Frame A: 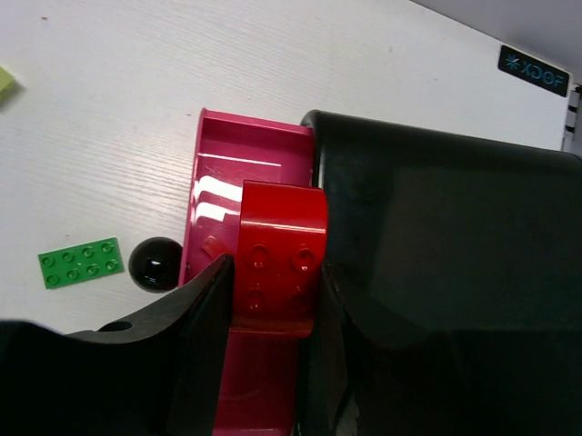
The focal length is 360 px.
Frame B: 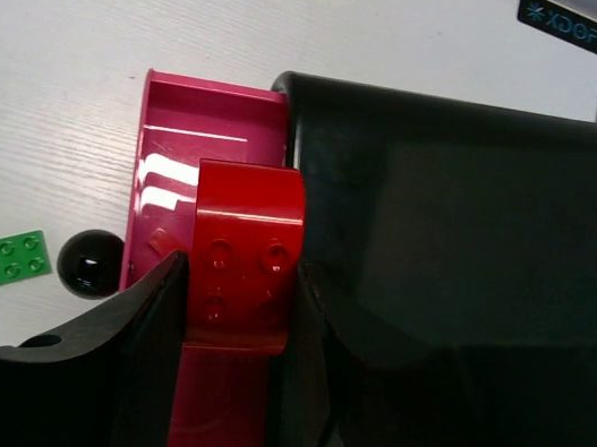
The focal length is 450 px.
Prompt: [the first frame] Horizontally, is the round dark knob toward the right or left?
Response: left

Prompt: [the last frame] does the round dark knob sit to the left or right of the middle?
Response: left

